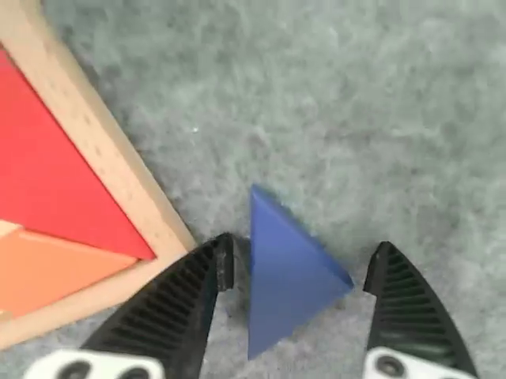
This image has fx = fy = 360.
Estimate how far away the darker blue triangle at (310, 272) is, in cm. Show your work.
Physical size: about 3.5 cm
Edge pixels: (250, 271), (348, 273)
Apparent size = sqrt((348 - 250)^2 + (273 - 271)^2) = 98 px
Distance = focal length * physical size / apparent size = 360 * 3.5 / 98 = 12.9 cm
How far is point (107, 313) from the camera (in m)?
0.140
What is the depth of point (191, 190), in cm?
11.7
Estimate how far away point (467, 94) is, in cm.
10.7
